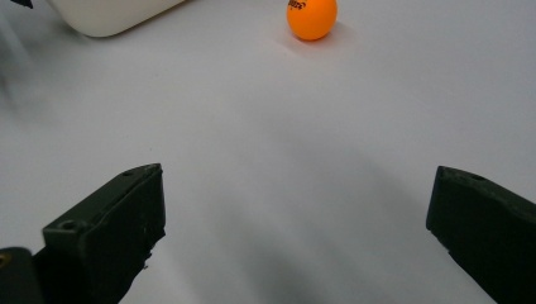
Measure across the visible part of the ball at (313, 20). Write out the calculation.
True size ≈ 3.7 cm
Endpoints: (287, 20), (335, 20)
Size in pixels = 335 − 287 = 48 px
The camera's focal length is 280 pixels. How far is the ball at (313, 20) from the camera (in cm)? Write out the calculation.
Depth = focal length × true size / size in pixels = 280 × 3.7 / 48 = 21.6 cm
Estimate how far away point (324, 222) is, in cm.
14.5
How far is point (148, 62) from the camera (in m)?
0.233
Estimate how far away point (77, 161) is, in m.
0.181
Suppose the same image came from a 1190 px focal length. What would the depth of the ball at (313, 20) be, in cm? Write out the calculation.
Depth = focal length × true size / size in pixels = 1190 × 3.7 / 48 = 91.7 cm
